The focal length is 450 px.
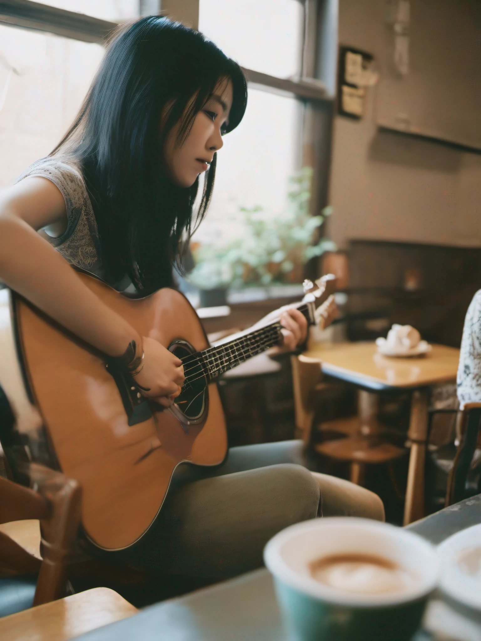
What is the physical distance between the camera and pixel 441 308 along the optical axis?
61.7 inches

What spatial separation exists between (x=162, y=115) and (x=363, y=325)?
124cm

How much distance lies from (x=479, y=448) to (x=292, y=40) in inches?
50.8

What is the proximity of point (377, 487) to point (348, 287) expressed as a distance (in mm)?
731

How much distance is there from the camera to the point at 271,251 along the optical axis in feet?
5.27

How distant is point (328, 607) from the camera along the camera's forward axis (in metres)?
0.23

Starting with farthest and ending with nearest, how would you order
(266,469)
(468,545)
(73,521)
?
(266,469)
(73,521)
(468,545)

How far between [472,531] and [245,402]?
1.08 metres

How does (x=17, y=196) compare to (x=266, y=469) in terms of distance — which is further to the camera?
(x=266, y=469)

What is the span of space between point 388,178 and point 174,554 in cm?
143

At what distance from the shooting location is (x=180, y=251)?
978mm

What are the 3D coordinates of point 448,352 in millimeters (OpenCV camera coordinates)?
(709, 110, 1529)

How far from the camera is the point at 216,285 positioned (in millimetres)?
1438

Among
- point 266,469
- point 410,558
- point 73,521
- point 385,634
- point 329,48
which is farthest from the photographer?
point 329,48

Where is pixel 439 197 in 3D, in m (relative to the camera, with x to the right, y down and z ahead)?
(0.70, -0.43, 1.58)

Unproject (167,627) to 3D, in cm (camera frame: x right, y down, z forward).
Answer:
(-5, 21, 31)

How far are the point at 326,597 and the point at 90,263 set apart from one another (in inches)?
24.7

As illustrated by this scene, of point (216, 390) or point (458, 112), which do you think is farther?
point (458, 112)

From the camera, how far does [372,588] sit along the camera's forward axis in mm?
278

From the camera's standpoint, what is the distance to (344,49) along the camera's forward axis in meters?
1.46

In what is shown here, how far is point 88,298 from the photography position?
0.65 meters

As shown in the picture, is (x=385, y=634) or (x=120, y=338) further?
(x=120, y=338)

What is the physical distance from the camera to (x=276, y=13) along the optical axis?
1312 millimetres
